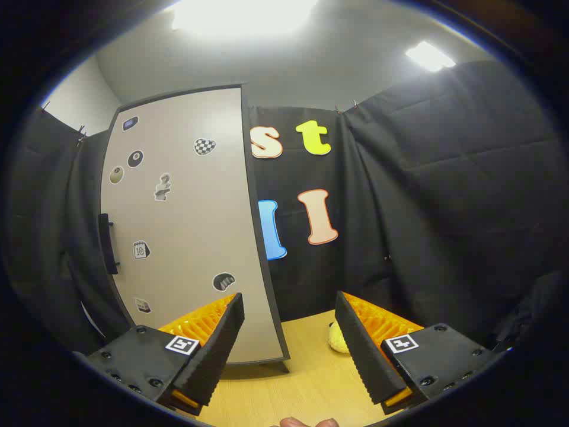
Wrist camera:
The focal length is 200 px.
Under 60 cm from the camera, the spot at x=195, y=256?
Yes
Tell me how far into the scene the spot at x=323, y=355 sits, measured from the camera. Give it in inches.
17.1
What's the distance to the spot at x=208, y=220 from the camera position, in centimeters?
34.8
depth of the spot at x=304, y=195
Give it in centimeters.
106.6
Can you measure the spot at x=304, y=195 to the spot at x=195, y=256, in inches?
32.1
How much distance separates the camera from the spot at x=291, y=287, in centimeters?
101.3
